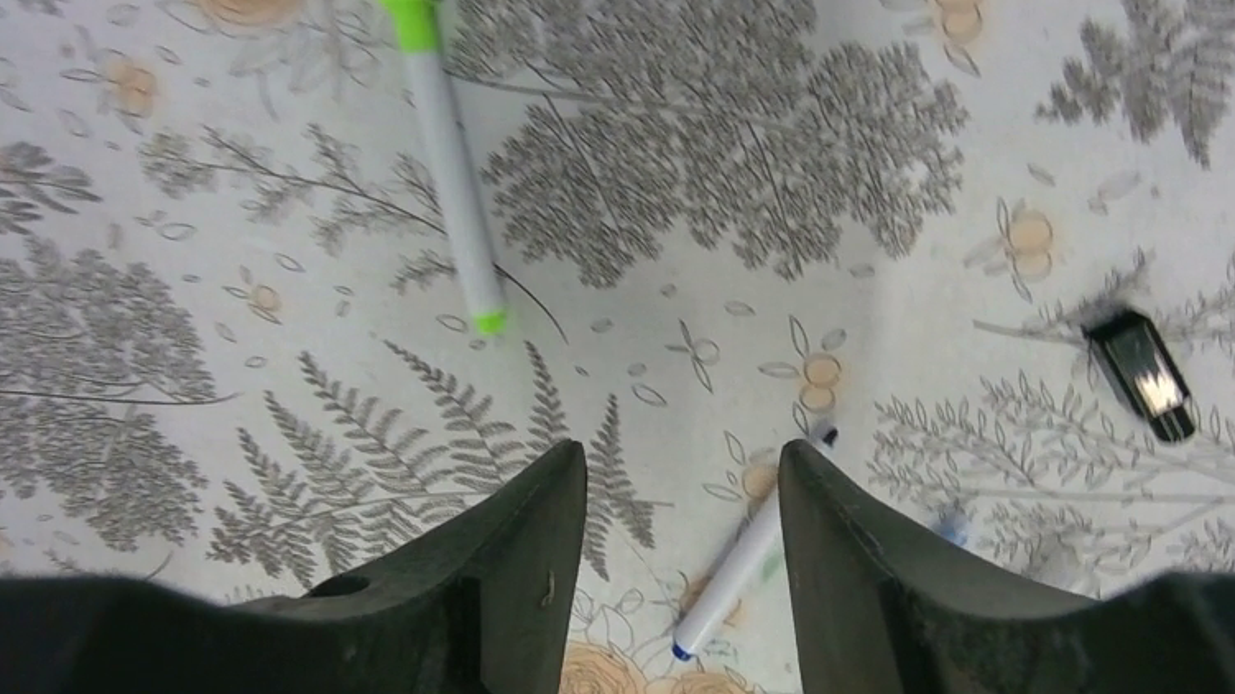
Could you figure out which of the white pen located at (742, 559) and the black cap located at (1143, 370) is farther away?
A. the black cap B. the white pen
B

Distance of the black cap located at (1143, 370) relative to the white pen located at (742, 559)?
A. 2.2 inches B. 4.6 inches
B

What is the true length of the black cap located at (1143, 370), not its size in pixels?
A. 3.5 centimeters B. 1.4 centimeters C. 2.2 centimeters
A

